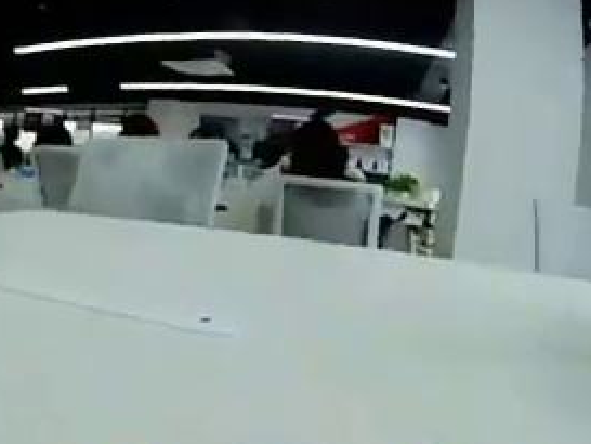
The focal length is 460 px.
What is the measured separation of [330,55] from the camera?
15.787 feet

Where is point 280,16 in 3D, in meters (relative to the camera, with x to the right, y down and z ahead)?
(-0.142, -2.100, 4.329)

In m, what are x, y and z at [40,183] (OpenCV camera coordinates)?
(-1.295, -0.223, 2.071)

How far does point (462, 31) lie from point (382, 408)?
3038mm

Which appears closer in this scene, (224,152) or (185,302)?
(185,302)

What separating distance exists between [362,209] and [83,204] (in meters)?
1.134

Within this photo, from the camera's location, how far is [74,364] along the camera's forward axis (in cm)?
24.9

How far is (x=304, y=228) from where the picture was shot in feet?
6.437

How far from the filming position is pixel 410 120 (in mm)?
4870

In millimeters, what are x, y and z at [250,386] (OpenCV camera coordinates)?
(-27, 97, 256)

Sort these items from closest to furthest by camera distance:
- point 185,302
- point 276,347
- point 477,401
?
point 477,401
point 276,347
point 185,302

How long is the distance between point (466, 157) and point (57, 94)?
4617 mm

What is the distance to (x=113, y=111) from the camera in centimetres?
485.0

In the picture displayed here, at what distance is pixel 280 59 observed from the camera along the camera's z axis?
4.859 metres

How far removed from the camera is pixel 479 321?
449 millimetres

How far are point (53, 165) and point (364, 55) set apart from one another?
3702 mm

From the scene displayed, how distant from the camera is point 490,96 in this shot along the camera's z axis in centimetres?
246.2

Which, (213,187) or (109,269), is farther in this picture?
(213,187)

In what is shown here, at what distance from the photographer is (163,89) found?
4943 millimetres

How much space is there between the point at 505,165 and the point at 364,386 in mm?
2560

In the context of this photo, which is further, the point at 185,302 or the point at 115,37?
the point at 115,37

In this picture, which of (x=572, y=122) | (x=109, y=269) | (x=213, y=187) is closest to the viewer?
(x=109, y=269)

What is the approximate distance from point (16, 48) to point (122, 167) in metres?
4.713
